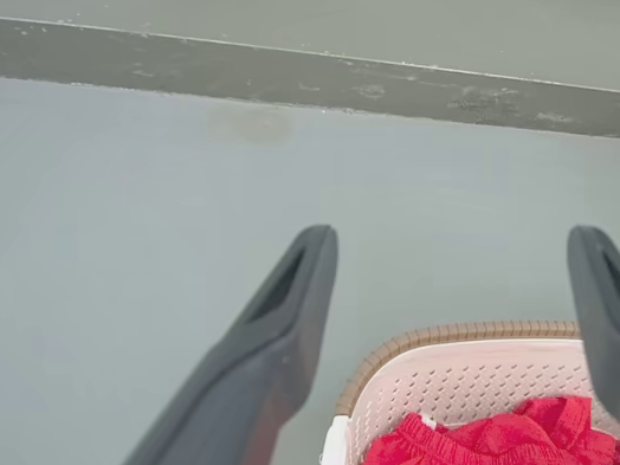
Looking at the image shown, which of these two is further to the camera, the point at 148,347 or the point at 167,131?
the point at 167,131

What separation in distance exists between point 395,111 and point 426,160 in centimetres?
6.8

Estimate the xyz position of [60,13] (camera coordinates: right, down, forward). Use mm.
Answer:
(-245, -220, 623)

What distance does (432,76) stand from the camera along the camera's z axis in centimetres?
61.8

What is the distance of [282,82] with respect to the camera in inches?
24.95

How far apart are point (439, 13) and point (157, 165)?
36.4 cm

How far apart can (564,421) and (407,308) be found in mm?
180

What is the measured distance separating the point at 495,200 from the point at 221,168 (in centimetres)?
29.0

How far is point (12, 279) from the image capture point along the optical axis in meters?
0.546

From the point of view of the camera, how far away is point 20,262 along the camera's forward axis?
0.555 m

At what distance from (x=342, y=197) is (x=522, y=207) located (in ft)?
0.644

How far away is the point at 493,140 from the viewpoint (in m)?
0.656

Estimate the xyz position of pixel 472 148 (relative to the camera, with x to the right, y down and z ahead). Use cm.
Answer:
(18.6, -9.8, 64.8)

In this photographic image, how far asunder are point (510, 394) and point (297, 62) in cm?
39.6

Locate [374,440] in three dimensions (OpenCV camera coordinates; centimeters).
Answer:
(4.6, 15.0, 41.9)

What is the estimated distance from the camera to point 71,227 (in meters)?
0.576

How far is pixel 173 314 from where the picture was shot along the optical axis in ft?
1.741

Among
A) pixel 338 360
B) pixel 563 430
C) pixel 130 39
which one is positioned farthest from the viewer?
pixel 130 39

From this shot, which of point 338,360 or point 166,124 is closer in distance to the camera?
point 338,360

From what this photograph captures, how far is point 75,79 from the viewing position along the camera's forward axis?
649mm

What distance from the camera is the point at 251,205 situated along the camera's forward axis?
23.50 inches

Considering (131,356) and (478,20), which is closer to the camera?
(131,356)

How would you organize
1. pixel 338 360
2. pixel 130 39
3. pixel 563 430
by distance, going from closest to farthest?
pixel 563 430 < pixel 338 360 < pixel 130 39
